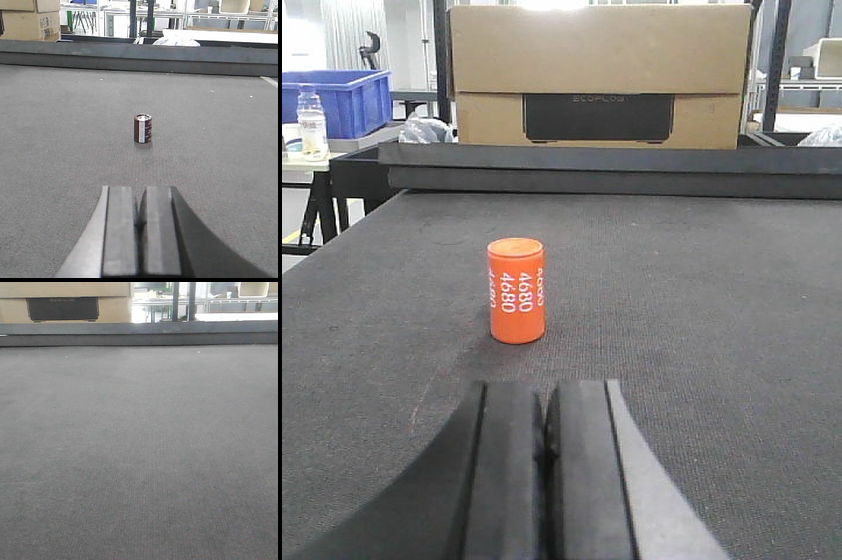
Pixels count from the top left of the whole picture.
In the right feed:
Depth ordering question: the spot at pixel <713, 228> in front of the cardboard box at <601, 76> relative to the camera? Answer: Yes.
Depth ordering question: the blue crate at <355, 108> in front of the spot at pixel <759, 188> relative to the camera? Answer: No.
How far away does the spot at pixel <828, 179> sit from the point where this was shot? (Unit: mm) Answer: 923 millimetres, roughly.
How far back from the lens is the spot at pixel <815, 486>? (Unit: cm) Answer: 32.7 centimetres from the camera.
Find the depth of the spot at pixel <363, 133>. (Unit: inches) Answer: Around 58.4 inches.
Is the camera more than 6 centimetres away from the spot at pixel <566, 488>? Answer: Yes.
